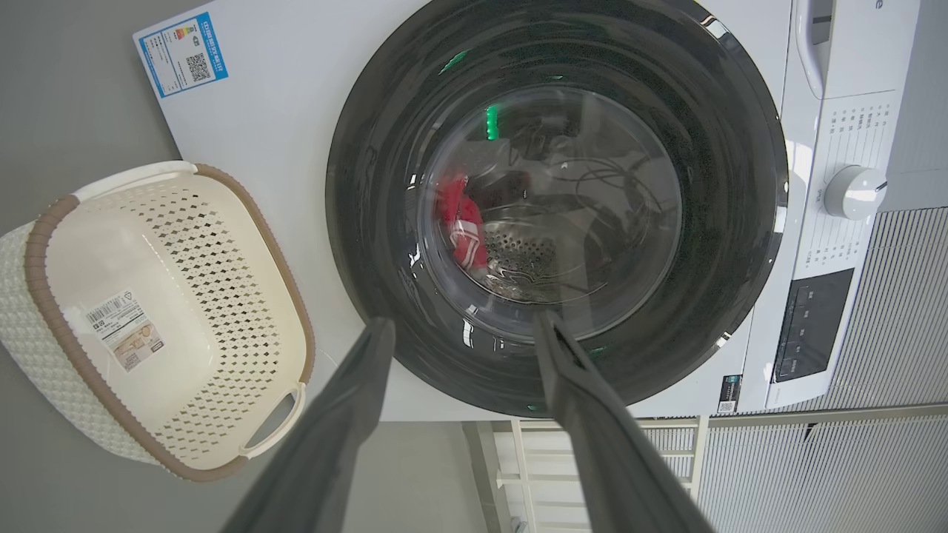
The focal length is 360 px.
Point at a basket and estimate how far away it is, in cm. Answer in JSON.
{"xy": [156, 330], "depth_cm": 40.2}
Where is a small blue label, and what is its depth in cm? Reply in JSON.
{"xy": [182, 47], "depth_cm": 37.4}
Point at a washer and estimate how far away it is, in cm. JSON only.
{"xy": [505, 160], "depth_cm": 43.6}
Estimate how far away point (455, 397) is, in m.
0.45
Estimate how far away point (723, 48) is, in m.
0.28
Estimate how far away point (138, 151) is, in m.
0.40
